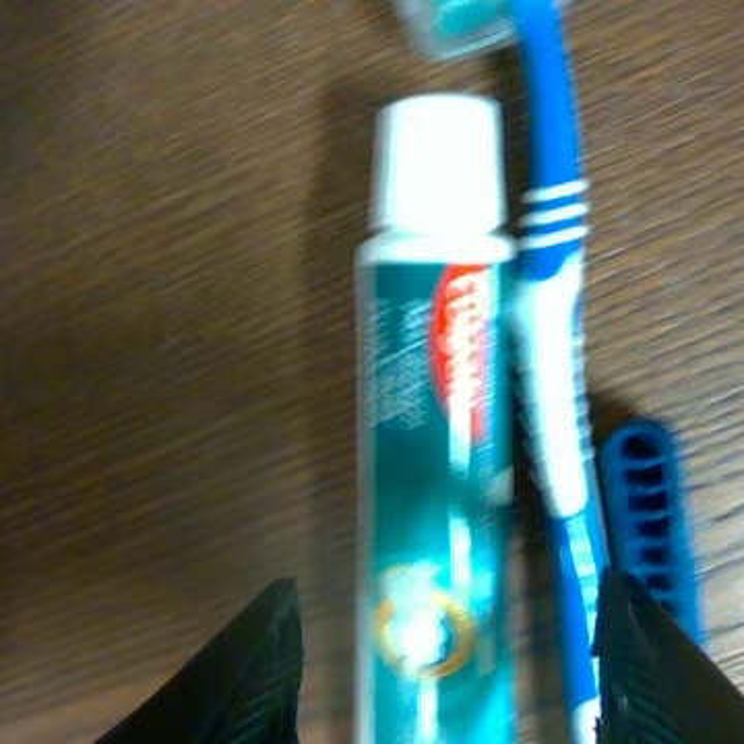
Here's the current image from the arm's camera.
Please state the horizontal and vertical adjustment that aligns the gripper's axis with the blue comb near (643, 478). No need to be exact.
=> right 35 mm, up 10 mm
Calculate the gripper-frame translation, excluding approach, that aligns the gripper with the toothbrush near (546, 300). No need to be exact.
=> right 19 mm, up 38 mm
How much more must the gripper move forward for its fingers to be level with the toothbrush near (546, 300)? No need to be exact.
=> 27 mm
I'd like the distance from the camera to the blue comb. No need to be exact.
=> 108 mm
